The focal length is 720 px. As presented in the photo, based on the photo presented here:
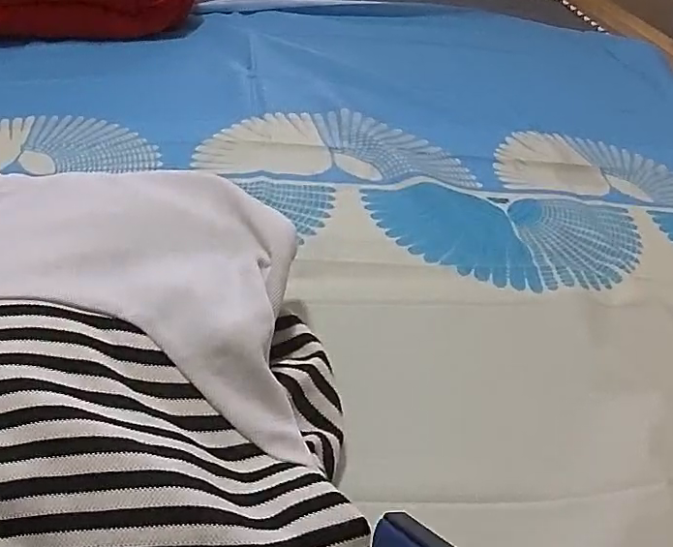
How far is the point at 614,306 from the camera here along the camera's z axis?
544 mm

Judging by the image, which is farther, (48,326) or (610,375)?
(610,375)

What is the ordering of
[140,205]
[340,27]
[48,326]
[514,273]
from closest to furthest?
1. [48,326]
2. [140,205]
3. [514,273]
4. [340,27]

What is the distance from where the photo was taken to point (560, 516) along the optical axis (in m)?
0.369

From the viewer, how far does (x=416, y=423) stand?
416 millimetres

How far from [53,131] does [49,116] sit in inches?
1.65

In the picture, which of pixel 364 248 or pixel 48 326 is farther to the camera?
pixel 364 248

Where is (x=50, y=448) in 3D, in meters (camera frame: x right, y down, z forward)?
(-0.113, 0.070, 0.269)

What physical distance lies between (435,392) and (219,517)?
0.198 metres

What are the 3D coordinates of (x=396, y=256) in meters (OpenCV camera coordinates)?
(0.047, -0.014, 0.565)

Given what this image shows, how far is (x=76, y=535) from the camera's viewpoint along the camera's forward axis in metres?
0.260

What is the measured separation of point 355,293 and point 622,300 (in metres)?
0.220

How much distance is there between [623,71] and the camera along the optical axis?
108.3 cm

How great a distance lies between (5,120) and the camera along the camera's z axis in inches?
28.84

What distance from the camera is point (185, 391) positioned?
0.320m

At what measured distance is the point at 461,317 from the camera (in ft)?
1.666

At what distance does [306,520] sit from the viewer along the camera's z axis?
285mm

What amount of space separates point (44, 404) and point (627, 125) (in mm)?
833

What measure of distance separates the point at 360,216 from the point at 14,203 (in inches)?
11.90

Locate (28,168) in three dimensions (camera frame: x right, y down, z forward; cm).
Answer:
(-28.5, -10.3, 63.6)

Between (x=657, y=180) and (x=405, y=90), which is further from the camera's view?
(x=405, y=90)

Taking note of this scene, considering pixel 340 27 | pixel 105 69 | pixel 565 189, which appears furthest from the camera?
pixel 340 27

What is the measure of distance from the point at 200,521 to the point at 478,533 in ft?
0.514
